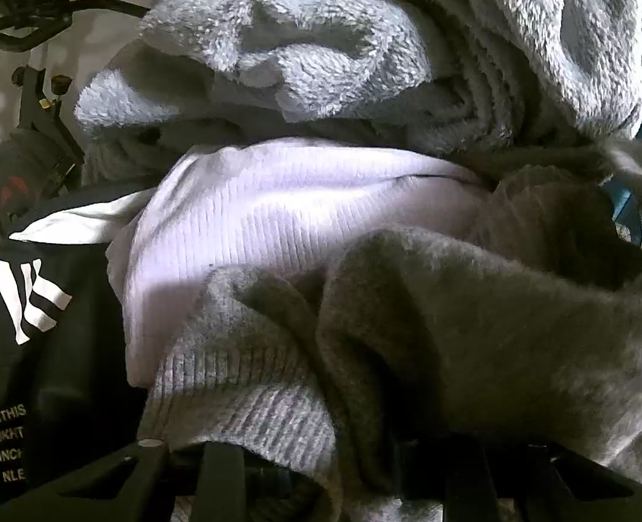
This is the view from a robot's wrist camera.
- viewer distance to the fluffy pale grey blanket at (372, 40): 180 millimetres
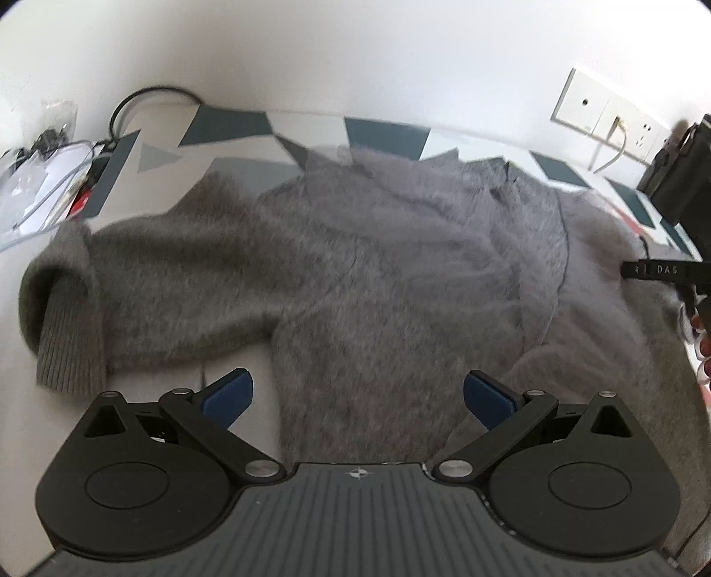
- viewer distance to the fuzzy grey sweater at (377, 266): 214 millimetres
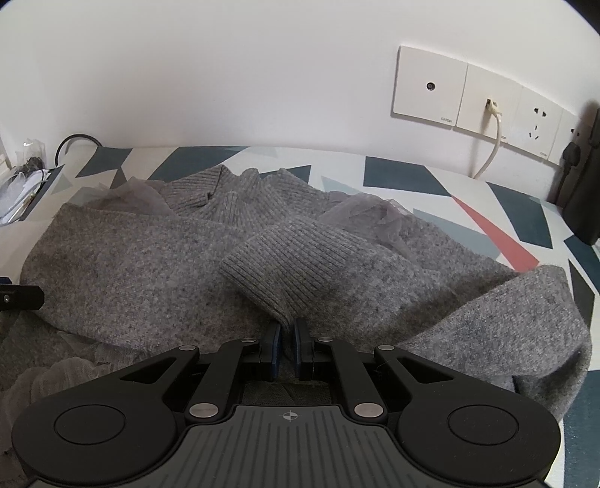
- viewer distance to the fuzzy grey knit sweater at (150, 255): 194 millimetres
